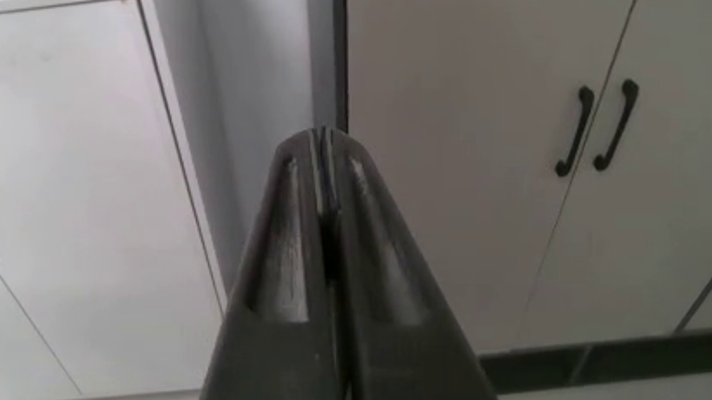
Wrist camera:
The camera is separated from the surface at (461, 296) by eighty-six centimetres.
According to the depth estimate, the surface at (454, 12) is fifty-two centimetres from the camera.
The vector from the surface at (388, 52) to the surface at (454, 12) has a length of seven centimetres.
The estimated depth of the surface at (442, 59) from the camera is fifty-six centimetres.
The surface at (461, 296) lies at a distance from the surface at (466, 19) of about forty-five centimetres.
